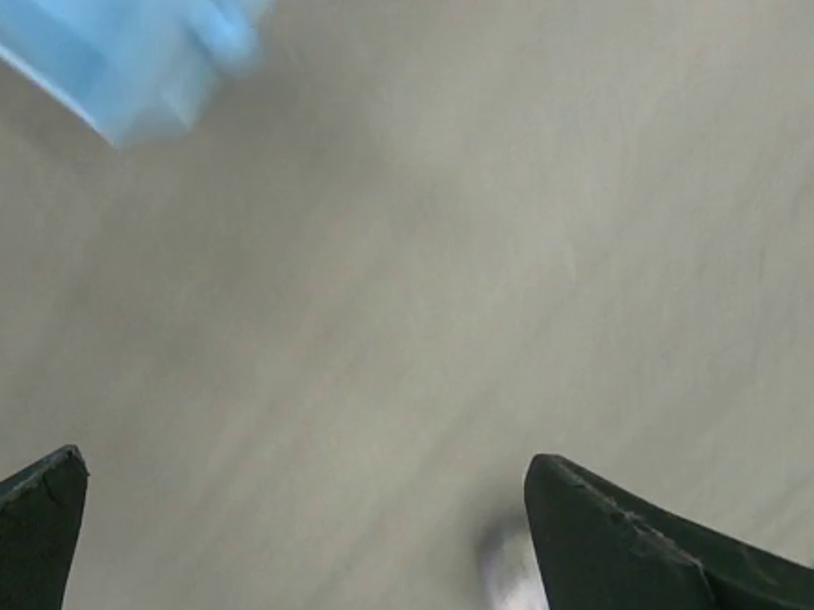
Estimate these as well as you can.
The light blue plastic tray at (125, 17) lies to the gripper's left.
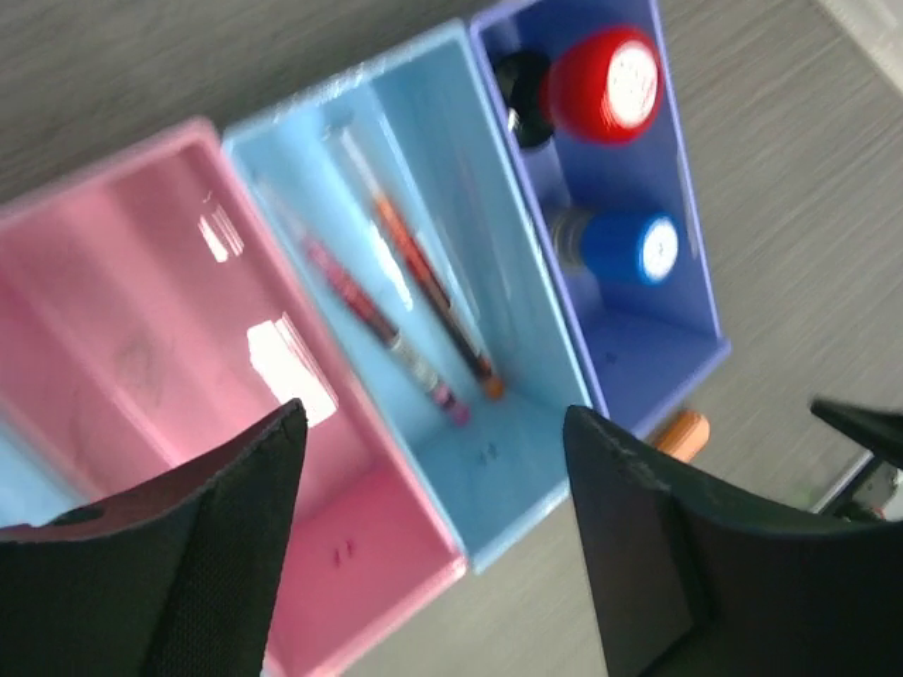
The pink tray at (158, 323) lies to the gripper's left.
